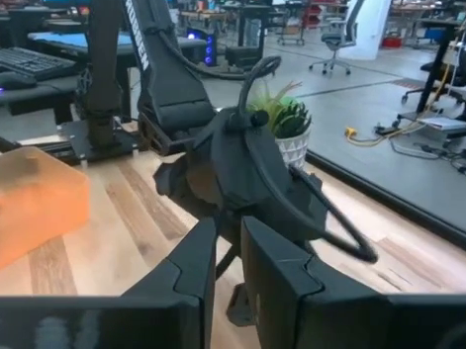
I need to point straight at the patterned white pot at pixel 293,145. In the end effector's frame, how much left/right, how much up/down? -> right by 5.1 inches / down by 2.9 inches
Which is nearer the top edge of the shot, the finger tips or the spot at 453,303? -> the finger tips
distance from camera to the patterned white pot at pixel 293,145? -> 18.5 inches
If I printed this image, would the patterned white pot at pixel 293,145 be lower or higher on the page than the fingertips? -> higher
